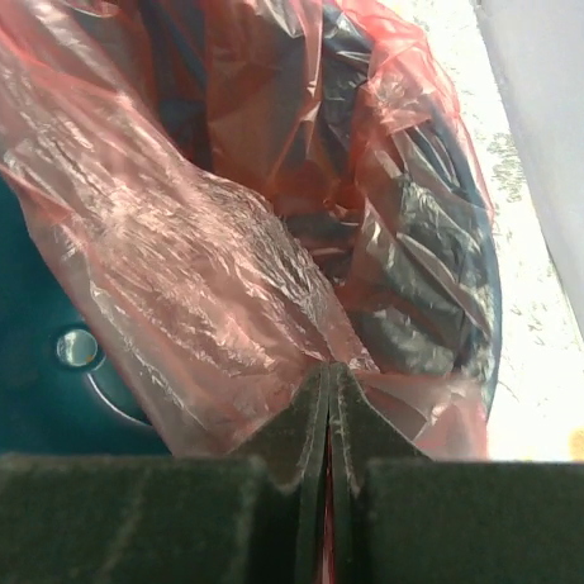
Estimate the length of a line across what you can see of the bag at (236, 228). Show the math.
Actual size: about 15.3 cm
Edges: (28, 228), (489, 228)
Apparent size = 489 - 28 = 461 px
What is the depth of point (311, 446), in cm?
8.5
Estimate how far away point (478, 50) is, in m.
0.54
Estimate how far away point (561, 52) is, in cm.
47.0
